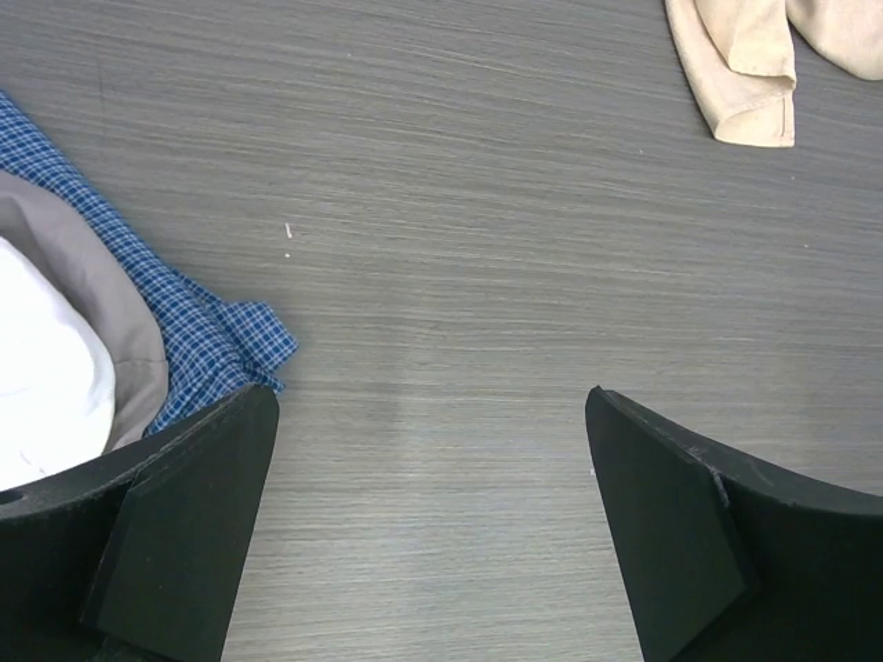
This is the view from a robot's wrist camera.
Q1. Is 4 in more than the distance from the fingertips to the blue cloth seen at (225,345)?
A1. No.

